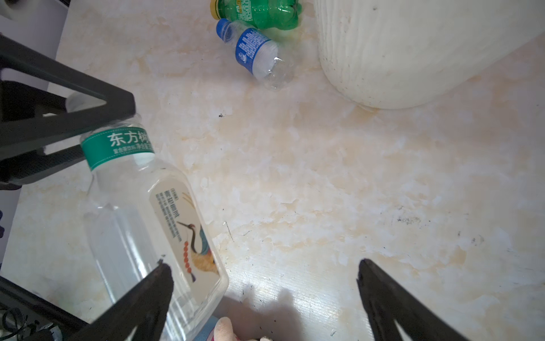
<question>how far left or right do the fingers have to go to be in line with the blue-labelled bottle at pixel (256, 53)
(Unit: inches)</question>
<answer>left by 0.3 inches</answer>
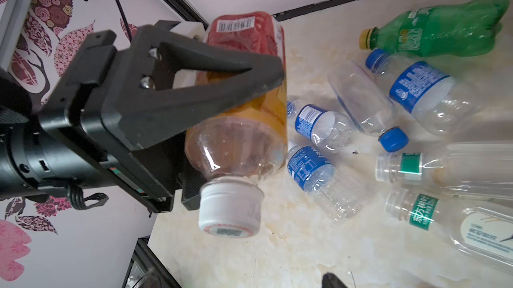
<question>how far left or right do the fingers have to go to be in line with the plastic bottles at pixel (422, 95)
1: right by 9.4 inches
2: left by 9.4 inches</question>
<answer>1</answer>
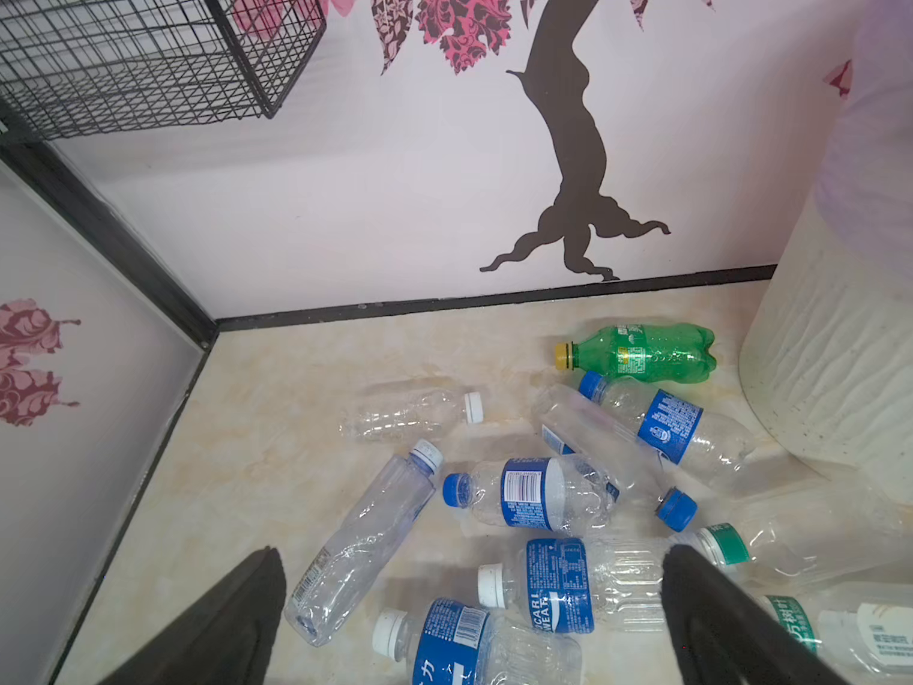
<question>how far left or right do the fingers have to go to be in line with the plastic bottles at pixel (546, 499)
1: right by 2.7 inches
2: left by 2.7 inches</question>
<answer>1</answer>
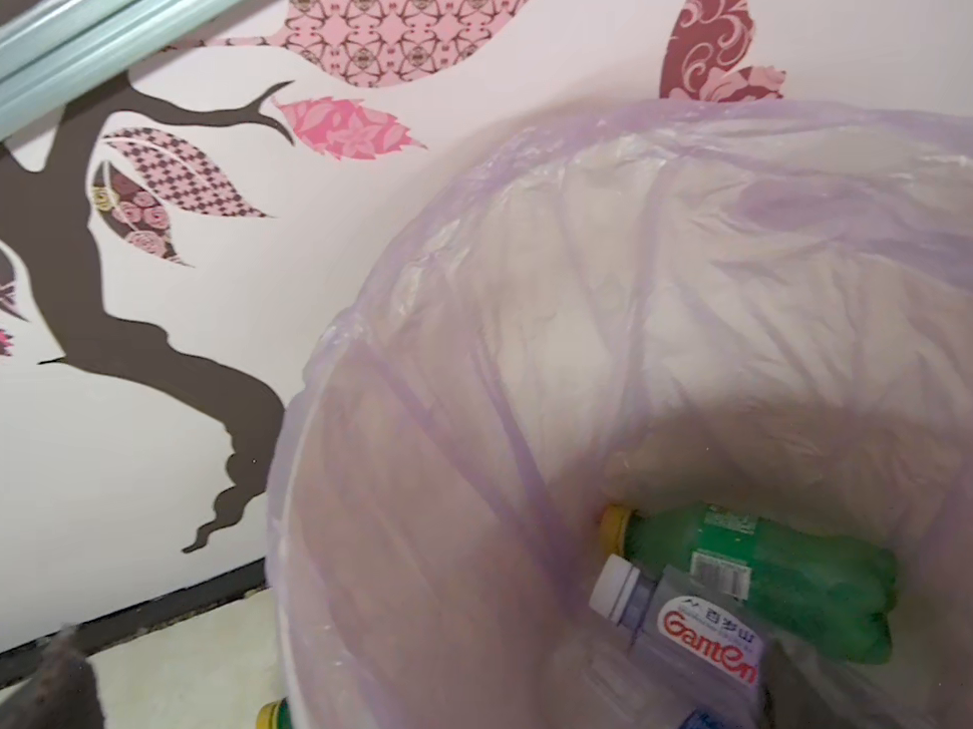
<question>how far left or right do the fingers have to go to be in line with the green bottle
1: right by 7.6 inches
2: left by 7.6 inches</question>
<answer>1</answer>
